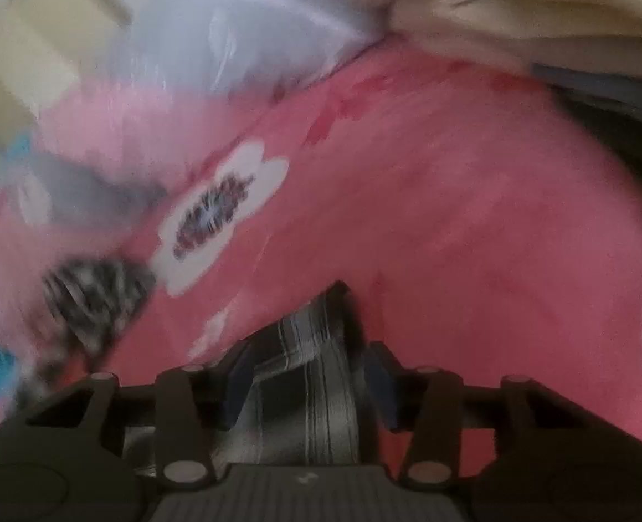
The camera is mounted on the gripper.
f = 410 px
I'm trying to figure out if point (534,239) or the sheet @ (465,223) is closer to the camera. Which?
point (534,239)
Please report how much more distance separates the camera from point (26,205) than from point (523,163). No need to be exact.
36 cm
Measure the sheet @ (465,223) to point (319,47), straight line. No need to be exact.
38 cm
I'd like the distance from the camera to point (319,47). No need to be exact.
48 cm
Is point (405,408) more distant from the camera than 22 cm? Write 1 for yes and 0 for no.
0
